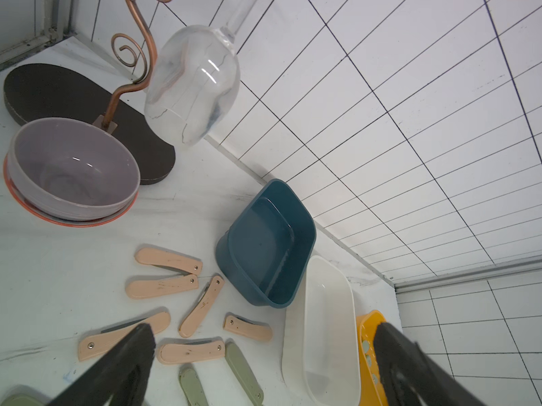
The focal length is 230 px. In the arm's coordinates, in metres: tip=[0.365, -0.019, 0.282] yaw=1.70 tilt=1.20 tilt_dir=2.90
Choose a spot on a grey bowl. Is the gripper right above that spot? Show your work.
Grey bowl: at (71, 168)
Spot straight below the gripper: (102, 354)
Gap right in the picture ≈ -0.099 m
Gap up in the picture ≈ 0.176 m
Picture right, in the arm's axes = (cos(yaw), sin(yaw)) = (cos(1.70), sin(1.70)) = (-0.129, 0.992)
Picture up, in the arm's axes = (-sin(yaw), cos(yaw)) = (-0.992, -0.129)
Move = gap right × picture right + gap up × picture up = -0.099 × (-0.129, 0.992) + 0.176 × (-0.992, -0.129) = (-0.162, -0.121) m
Goal = tip + move = (0.365, -0.019) + (-0.162, -0.121) = (0.203, -0.140) m
Distance to move = √((-0.162)² + (-0.121)²) = 0.202 m
Lined up (within 0.02 m)? 0.202 ≥ 0.02, so no
